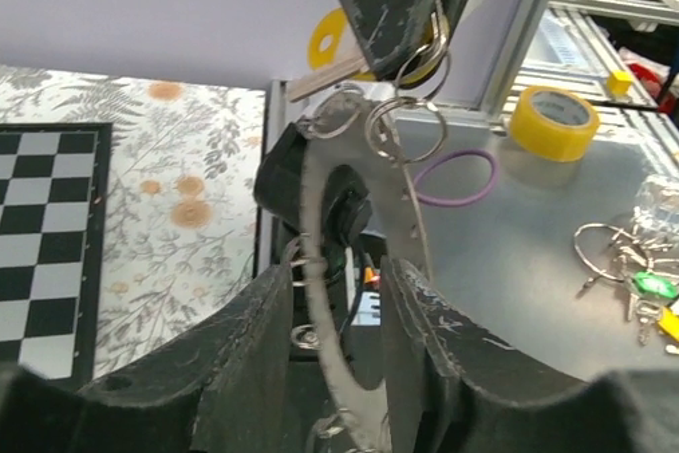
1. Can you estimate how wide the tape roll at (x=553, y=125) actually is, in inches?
Somewhere near 4.0 inches.
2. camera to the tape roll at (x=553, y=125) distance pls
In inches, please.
The camera is 28.1 inches from the tape roll at (x=553, y=125).
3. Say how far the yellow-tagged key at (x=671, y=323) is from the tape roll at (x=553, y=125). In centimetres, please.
It's about 27.2 centimetres.
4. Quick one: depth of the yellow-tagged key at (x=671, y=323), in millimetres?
Roughly 553 millimetres.
